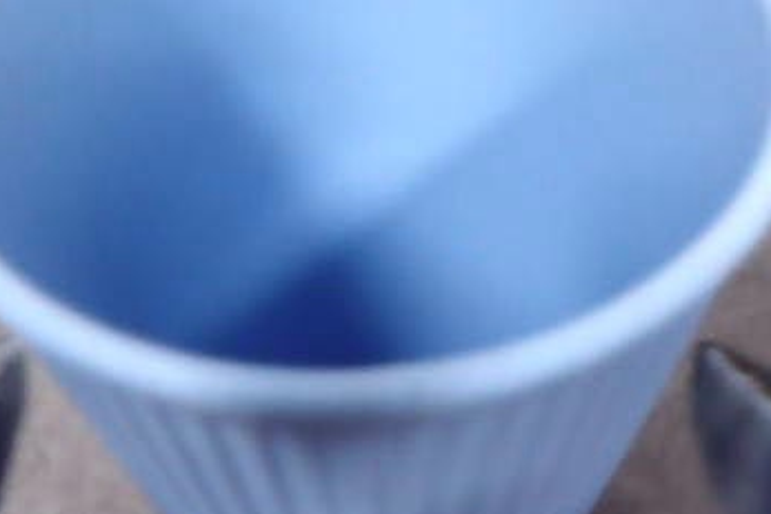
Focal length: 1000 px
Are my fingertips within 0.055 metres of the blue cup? yes
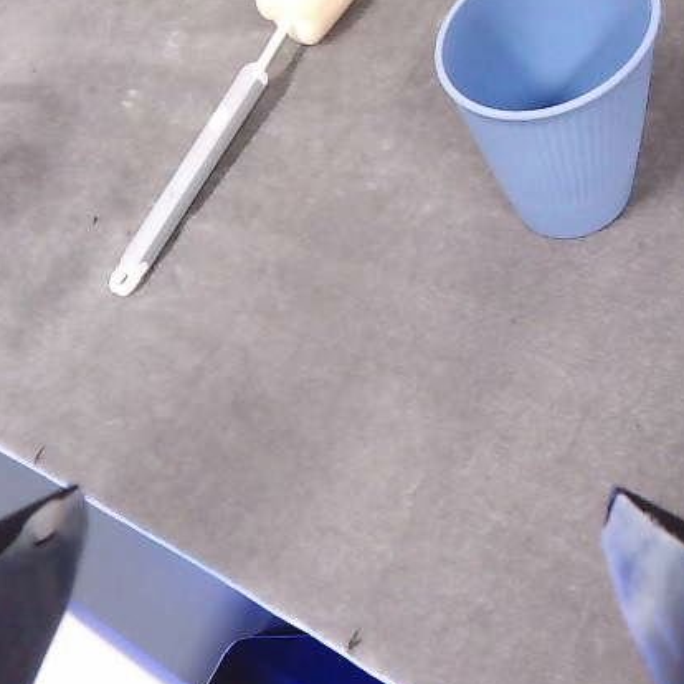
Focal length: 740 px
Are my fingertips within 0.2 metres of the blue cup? no
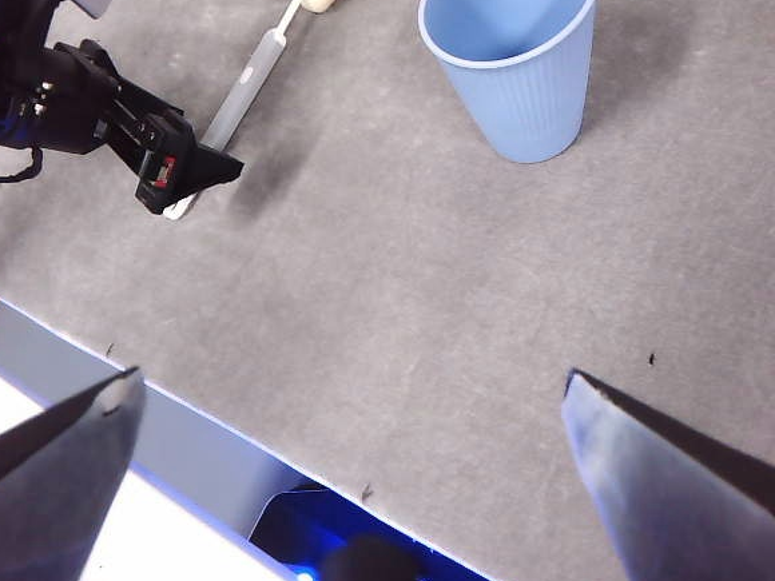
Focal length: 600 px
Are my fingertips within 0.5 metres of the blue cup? yes
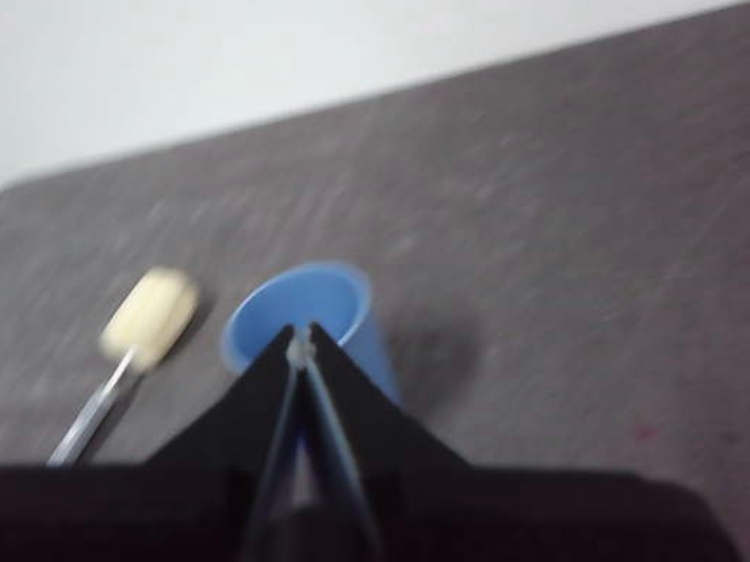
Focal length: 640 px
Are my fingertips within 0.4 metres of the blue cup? yes
